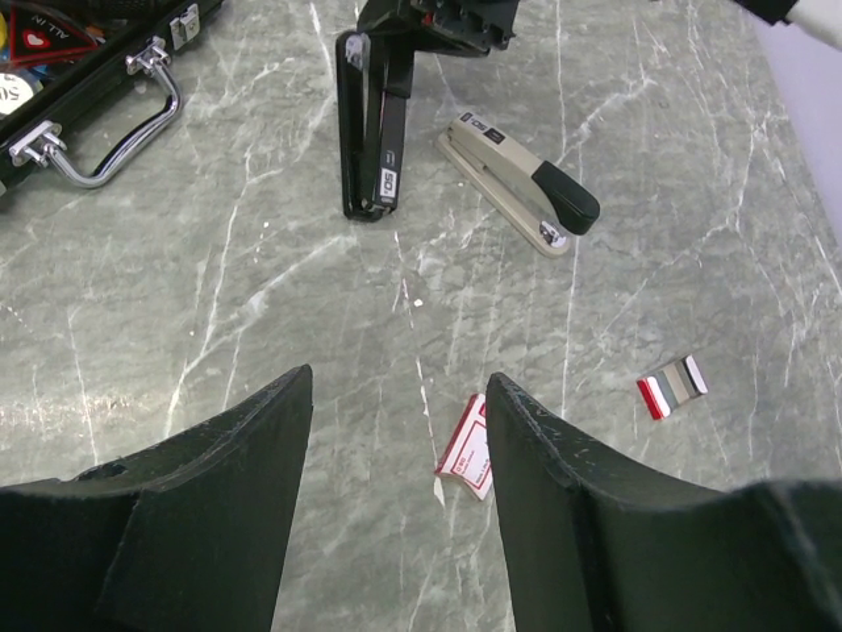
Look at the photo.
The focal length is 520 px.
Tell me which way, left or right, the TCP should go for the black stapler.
Left
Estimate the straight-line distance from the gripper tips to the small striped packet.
~40.9 centimeters
